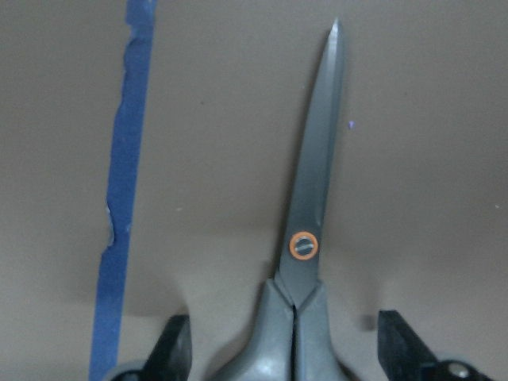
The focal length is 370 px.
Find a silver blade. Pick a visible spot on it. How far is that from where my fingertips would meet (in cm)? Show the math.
Where the fingertips would meet: at (283, 324), depth ≈ 16.0 cm
Silver blade: at (297, 274), depth ≈ 13.8 cm
Forward = object depth - fingertip depth = 13.8 - 16.0 = -2.2 cm
Right of the fingertips ≈ 0.4 cm
Down from the fingertips ≈ -2.7 cm
Distance = √(forward² + right² + down²) = √((-2.2)² + 0.4² + (-2.7)²) = 3.5 cm
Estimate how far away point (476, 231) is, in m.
0.152
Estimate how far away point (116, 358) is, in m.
0.143
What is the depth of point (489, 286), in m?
0.157
